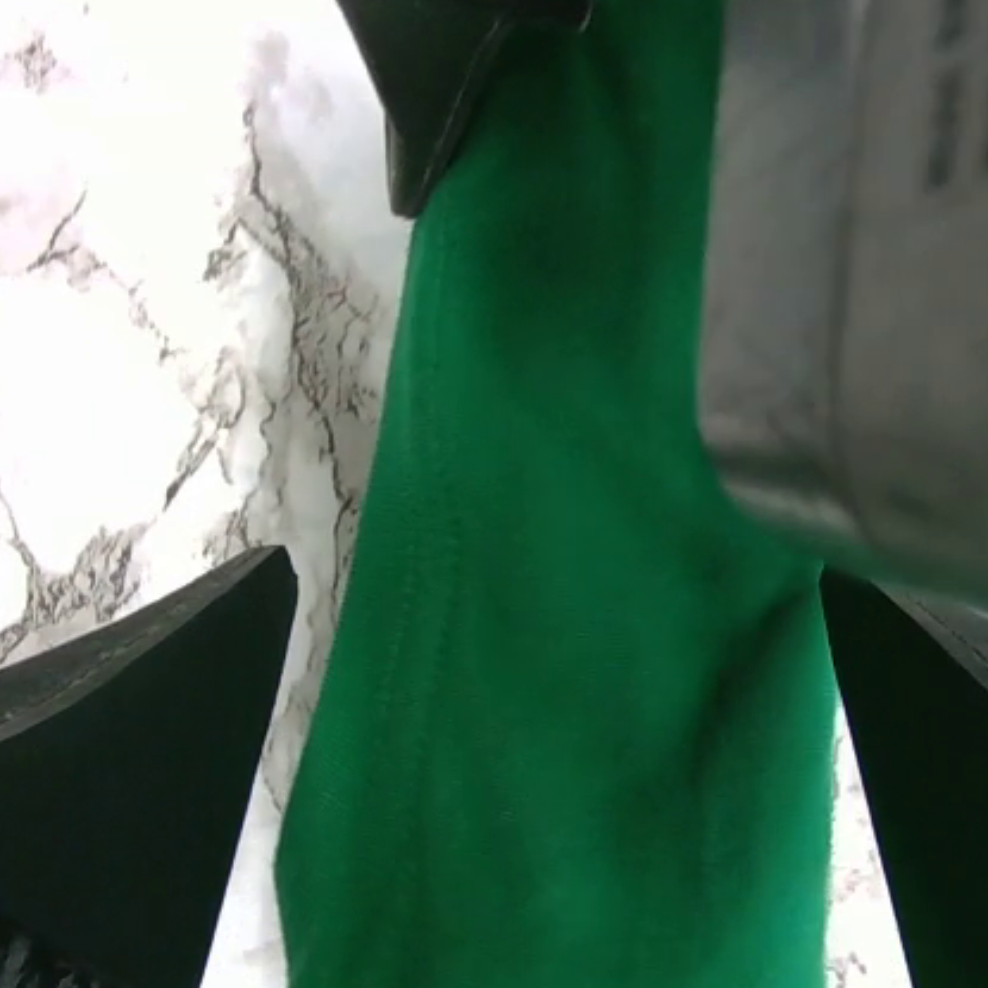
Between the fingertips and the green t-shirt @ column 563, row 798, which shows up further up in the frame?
The fingertips.
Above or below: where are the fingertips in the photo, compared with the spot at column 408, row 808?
Above.
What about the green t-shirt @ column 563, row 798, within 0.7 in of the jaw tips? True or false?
False.
